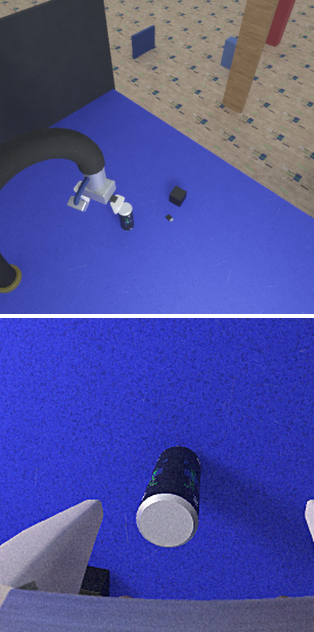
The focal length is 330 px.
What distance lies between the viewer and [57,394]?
0.38m

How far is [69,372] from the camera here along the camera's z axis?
37.1 cm

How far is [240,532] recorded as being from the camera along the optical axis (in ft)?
1.38

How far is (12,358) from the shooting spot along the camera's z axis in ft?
1.22

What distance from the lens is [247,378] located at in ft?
1.13

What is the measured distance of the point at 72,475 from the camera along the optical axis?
1.387 ft

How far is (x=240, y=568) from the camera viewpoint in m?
0.44

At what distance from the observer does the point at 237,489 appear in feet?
1.31
